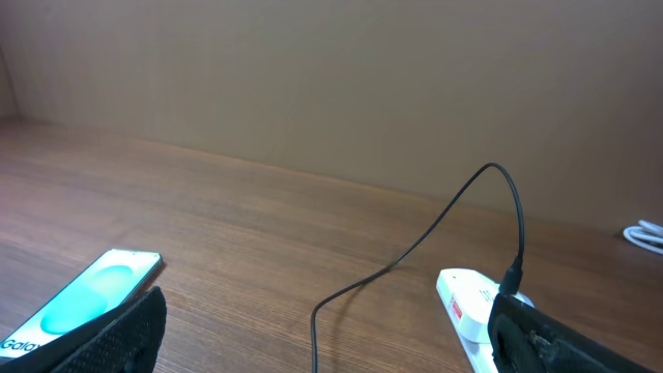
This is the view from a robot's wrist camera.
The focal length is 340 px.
Tell me the along-axis distance from the gripper's tips to the phone at [109, 281]. Answer: 19.7 centimetres
Looking at the image, how far left or right of the fingertips is the white adapter at [468, 290]? Answer: right 12.8 centimetres
camera to the white adapter at [468, 290] distance pls Answer: 30.8 centimetres
What lateral offset do the fingertips have to make up to be aligned with the phone at [109, 281]? Answer: left 22.6 centimetres
